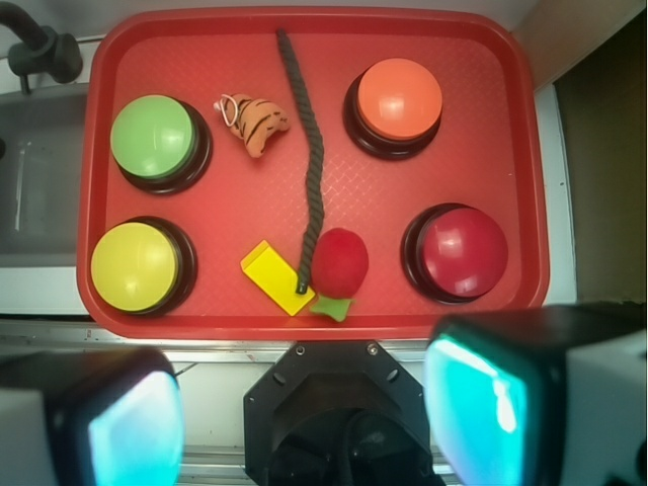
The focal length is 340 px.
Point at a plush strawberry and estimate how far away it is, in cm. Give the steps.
Pixel: (339, 259)
Edge pixels: (321, 313), (351, 232)
Apparent size = sqrt((351 - 321)^2 + (313 - 232)^2) = 86 px
Real size ≈ 6.9 cm
Depth = focal length * real size / apparent size = 340 * 6.9 / 86 = 27.3 cm
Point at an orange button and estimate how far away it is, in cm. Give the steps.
Pixel: (400, 99)
Edge pixels: (356, 99), (441, 99)
Apparent size = 441 - 356 = 85 px
Real size ≈ 7.1 cm
Depth = focal length * real size / apparent size = 340 * 7.1 / 85 = 28.4 cm
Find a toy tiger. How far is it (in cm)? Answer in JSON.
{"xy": [258, 122], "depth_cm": 26.4}
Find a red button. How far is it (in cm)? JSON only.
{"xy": [463, 250], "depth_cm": 25.5}
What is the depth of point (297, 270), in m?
0.290
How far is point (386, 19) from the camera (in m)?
0.299
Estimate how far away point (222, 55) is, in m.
0.304
